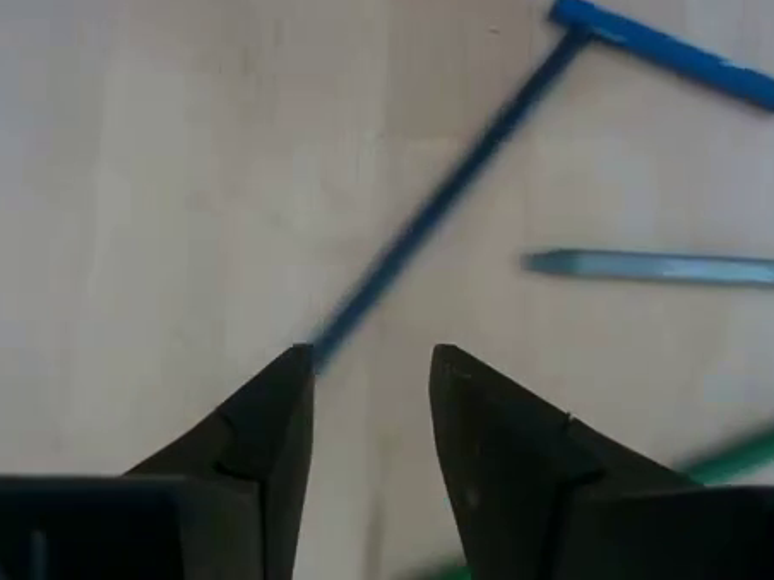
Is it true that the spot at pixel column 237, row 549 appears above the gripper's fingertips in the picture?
No.
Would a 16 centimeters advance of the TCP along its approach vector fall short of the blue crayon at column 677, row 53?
No.
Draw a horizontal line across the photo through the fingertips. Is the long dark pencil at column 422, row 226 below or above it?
Above.
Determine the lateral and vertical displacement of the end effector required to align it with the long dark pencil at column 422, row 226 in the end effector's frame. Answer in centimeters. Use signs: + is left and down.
(-2.0, -1.1)
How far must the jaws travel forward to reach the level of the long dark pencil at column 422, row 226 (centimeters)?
7.1
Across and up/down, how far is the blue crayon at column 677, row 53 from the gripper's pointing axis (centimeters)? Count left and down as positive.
(-9.9, -6.3)
